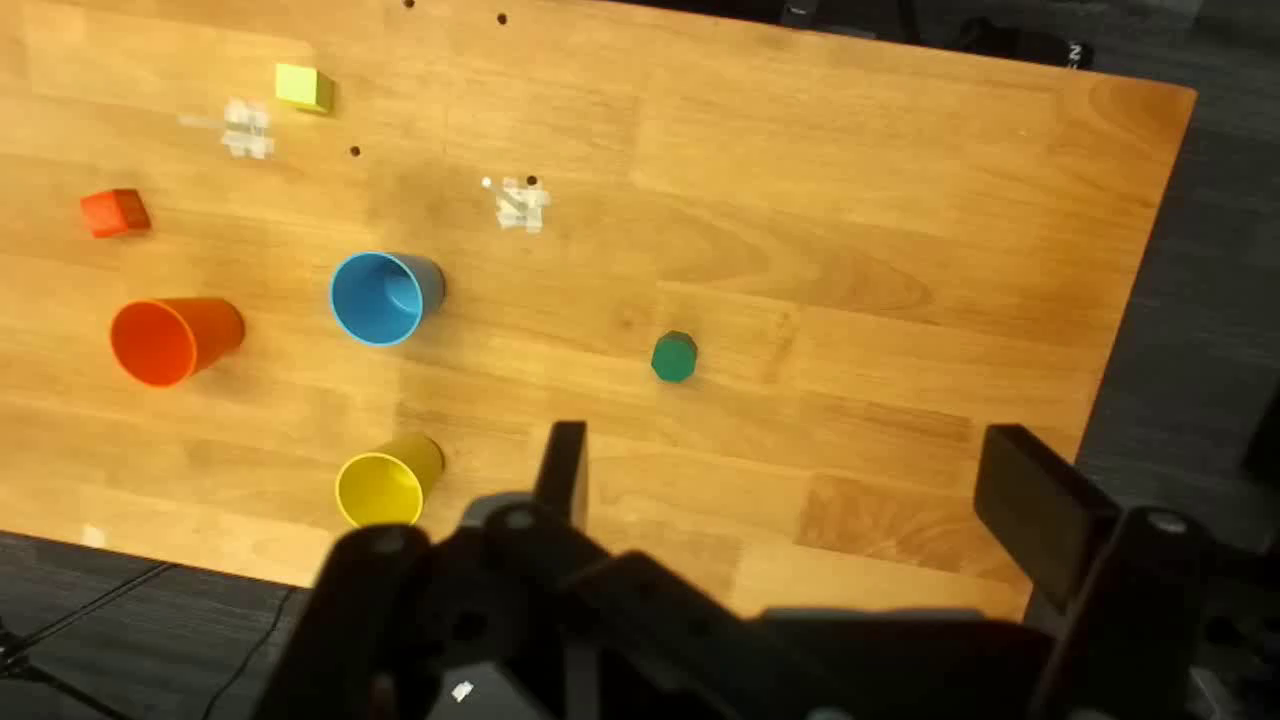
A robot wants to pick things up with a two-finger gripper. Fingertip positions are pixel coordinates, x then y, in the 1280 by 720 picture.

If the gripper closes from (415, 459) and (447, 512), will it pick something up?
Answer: No

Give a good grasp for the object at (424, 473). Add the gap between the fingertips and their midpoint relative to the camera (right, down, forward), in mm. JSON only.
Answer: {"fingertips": [[381, 432], [448, 498]], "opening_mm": 84, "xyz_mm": [-203, 91, 658]}

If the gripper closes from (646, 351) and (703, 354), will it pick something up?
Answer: Yes

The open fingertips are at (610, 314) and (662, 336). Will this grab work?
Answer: No

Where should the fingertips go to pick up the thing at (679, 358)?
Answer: [[643, 347], [706, 357]]

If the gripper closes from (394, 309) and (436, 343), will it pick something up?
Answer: No

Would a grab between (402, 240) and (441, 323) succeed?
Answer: Yes

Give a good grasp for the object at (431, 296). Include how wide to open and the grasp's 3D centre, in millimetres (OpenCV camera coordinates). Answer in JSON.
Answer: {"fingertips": [[406, 236], [446, 323]], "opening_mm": 78, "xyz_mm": [-180, -70, 615]}

